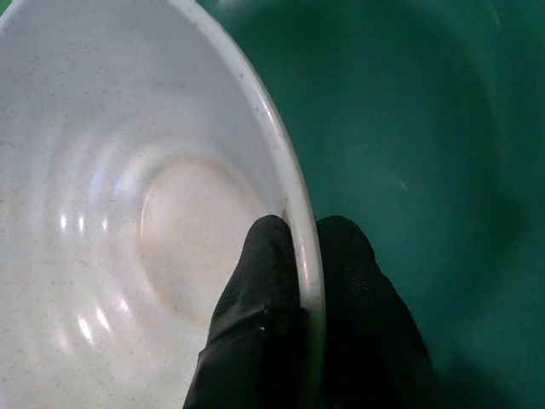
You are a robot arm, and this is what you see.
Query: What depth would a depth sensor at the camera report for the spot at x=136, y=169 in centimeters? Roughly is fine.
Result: 14 cm.
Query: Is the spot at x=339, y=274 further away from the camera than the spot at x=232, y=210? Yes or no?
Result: No.
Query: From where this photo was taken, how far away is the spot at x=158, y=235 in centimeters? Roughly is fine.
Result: 14 cm.
